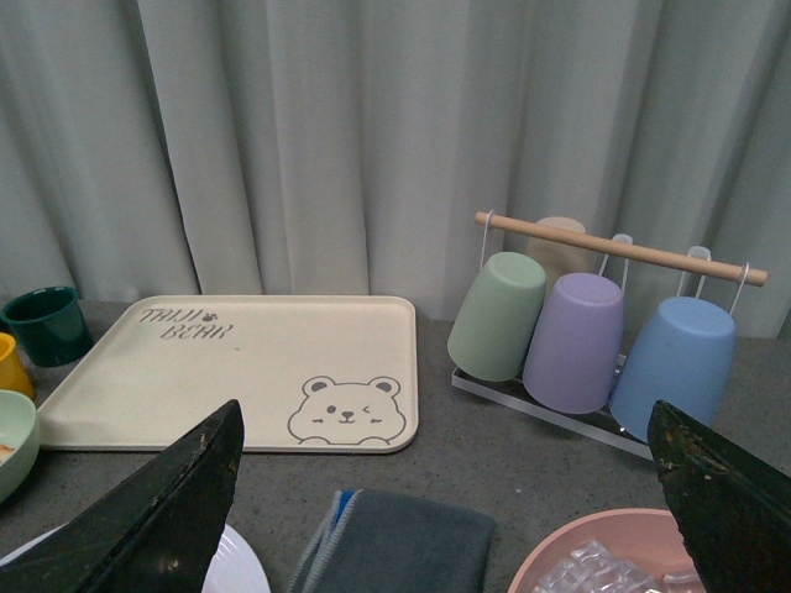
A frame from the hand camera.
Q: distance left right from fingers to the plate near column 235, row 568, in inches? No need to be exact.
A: left by 5 inches
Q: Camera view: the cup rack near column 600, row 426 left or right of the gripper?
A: right
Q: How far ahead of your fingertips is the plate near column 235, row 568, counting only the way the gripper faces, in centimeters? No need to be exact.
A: 12 centimeters
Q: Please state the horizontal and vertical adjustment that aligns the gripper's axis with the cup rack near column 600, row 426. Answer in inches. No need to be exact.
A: right by 7 inches, down by 11 inches
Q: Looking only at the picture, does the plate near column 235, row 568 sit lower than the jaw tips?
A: yes
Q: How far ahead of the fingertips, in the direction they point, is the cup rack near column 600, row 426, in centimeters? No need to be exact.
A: 27 centimeters
